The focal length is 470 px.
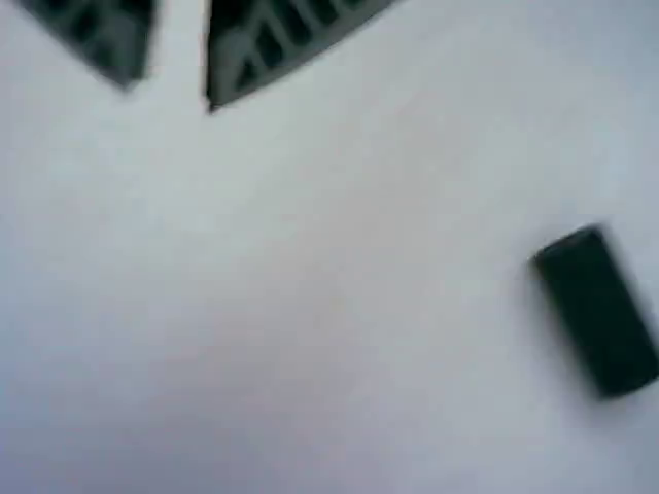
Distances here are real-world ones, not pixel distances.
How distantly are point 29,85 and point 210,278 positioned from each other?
0.140m

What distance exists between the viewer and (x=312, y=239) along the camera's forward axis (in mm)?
258

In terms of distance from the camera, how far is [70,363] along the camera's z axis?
0.241 meters

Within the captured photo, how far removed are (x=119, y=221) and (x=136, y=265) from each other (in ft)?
0.080

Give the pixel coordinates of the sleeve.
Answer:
[597, 310]

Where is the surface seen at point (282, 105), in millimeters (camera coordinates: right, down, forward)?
(-23, -75, 260)

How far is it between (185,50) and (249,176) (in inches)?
3.01

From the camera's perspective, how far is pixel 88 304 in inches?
9.60

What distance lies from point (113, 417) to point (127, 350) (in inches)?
1.35

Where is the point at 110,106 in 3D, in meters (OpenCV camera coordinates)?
(-0.114, -0.071, 0.251)

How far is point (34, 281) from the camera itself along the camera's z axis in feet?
0.795

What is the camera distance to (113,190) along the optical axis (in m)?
0.249

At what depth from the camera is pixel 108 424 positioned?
241 mm

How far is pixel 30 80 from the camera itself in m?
0.248

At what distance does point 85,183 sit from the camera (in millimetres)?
247
